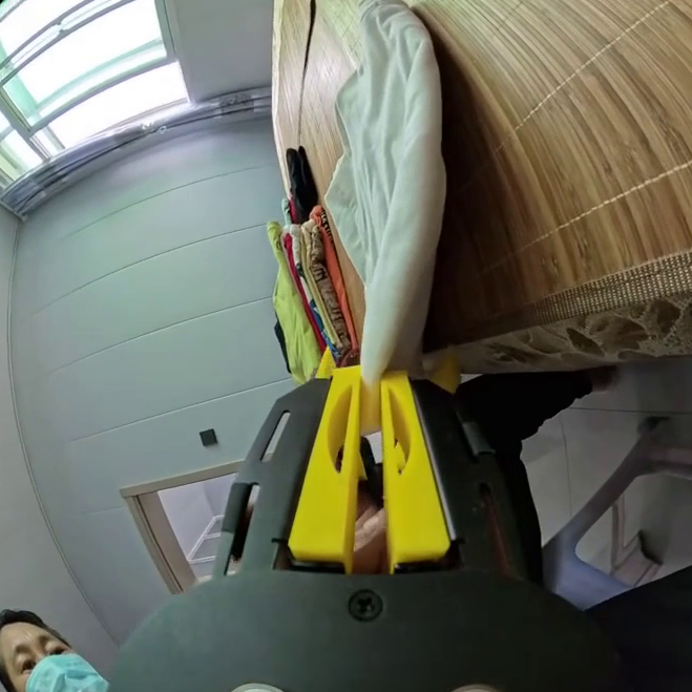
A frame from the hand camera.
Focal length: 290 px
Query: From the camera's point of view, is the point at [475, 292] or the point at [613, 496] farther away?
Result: the point at [613, 496]
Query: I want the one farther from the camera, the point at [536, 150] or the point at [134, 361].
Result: the point at [134, 361]
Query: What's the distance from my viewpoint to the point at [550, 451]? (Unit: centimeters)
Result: 77.5 centimeters
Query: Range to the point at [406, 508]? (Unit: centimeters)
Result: 6.3 centimeters
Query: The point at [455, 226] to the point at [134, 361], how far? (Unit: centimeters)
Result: 226.1 centimeters
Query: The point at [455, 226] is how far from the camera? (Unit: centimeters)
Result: 21.8 centimeters
